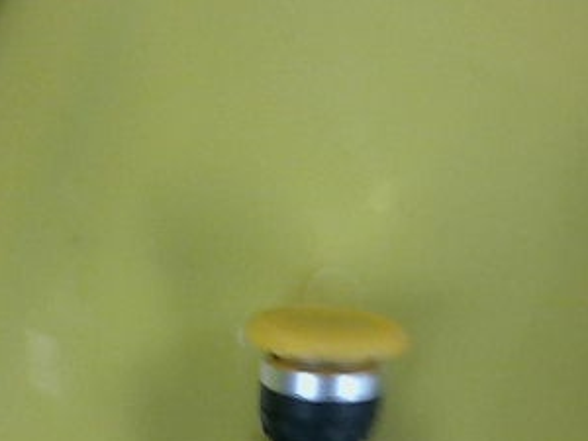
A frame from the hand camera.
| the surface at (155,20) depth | 22.9 centimetres |
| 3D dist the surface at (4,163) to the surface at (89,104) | 2.5 centimetres |
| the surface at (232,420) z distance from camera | 23.6 centimetres |
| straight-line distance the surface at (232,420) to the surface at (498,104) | 10.9 centimetres |
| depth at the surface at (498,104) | 24.5 centimetres |
